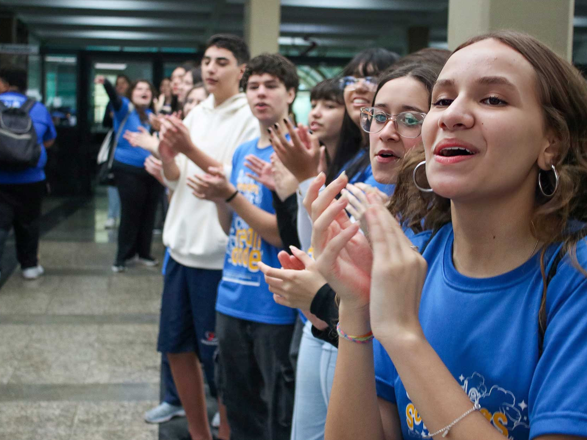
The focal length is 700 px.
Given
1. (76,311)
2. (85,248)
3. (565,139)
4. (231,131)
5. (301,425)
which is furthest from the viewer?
(85,248)

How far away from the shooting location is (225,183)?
9.24ft

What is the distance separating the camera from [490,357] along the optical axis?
1.09 m

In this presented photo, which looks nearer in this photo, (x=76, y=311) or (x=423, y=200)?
(x=423, y=200)

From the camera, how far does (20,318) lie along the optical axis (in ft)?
18.7

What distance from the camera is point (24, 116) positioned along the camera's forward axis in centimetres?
645

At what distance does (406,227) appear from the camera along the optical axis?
149 centimetres

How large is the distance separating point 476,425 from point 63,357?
429cm

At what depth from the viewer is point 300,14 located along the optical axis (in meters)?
15.8

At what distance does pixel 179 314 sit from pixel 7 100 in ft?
12.9

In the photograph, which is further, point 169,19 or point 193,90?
point 169,19

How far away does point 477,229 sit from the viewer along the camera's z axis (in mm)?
1175

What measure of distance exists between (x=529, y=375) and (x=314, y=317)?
72cm

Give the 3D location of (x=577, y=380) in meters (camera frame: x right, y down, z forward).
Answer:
(0.39, 0.22, 0.96)

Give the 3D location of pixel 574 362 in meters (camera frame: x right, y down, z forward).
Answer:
(0.39, 0.20, 0.96)

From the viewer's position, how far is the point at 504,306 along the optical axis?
3.63ft

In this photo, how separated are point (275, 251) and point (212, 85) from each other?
1155mm

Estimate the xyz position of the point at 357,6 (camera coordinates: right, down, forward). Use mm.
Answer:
(1344, -4450, 14507)

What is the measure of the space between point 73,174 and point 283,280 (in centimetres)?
1443

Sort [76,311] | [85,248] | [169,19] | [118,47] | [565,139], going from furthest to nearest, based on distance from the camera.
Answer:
[118,47] → [169,19] → [85,248] → [76,311] → [565,139]

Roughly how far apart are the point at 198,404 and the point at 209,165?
50.2 inches

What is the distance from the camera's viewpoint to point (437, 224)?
138 cm

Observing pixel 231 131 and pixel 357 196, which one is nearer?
pixel 357 196
